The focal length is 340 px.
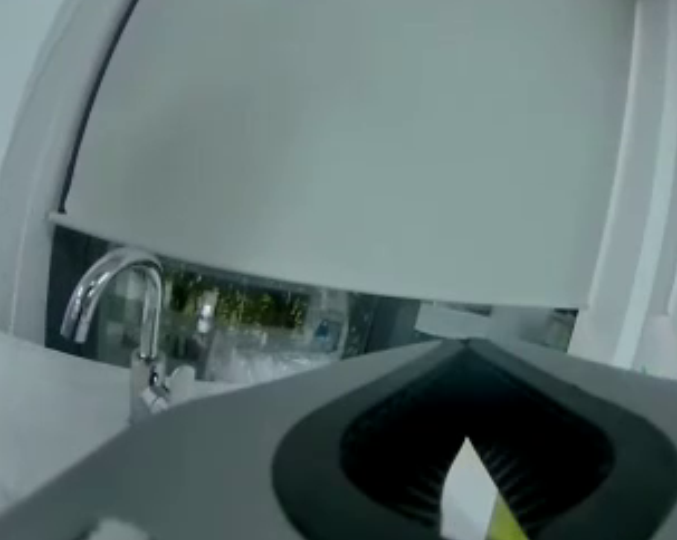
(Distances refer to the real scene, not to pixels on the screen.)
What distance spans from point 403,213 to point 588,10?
3.370 ft

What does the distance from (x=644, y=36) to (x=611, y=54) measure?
308 millimetres

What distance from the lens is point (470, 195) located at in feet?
2.515

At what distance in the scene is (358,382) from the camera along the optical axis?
0.097m

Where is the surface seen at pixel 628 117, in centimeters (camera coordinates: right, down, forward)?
(111.5, -56.3, 88.7)

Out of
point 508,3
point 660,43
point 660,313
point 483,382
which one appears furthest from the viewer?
point 660,313

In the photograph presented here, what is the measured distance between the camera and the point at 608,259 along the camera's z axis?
1002 mm

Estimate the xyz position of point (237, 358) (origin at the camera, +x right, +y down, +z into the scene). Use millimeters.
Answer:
(-244, 214, 874)

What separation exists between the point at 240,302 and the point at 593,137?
4.325 ft

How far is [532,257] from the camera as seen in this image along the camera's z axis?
2.925 feet

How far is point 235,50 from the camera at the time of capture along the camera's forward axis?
1.803ft

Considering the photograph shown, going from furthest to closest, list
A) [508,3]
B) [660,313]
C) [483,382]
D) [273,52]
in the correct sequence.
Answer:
[660,313]
[508,3]
[273,52]
[483,382]

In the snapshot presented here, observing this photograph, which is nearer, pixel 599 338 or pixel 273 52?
pixel 273 52

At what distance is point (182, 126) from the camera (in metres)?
0.573

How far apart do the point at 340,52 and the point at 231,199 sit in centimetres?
35.2

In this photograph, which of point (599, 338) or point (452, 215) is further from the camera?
point (599, 338)

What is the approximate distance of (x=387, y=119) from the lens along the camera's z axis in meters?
0.657

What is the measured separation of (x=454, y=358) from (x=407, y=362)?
1.5cm

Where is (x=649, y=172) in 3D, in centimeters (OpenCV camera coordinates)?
(111.3, -30.1, 84.2)

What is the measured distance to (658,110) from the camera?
2.565ft

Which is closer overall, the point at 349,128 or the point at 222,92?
the point at 222,92

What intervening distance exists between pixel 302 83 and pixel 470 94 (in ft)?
1.321

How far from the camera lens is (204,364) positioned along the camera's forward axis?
34.60 inches
